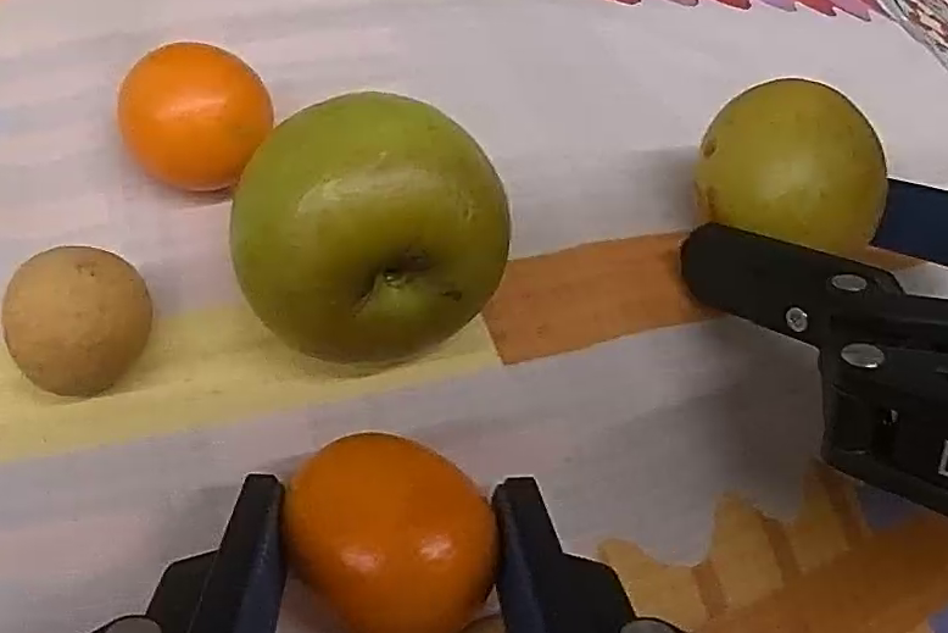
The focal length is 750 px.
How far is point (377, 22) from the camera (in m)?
0.210
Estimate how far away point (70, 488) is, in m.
0.125
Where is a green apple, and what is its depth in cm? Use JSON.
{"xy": [373, 220], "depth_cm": 11.6}
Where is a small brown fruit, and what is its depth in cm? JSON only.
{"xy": [76, 307], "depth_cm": 12.1}
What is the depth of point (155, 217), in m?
0.160
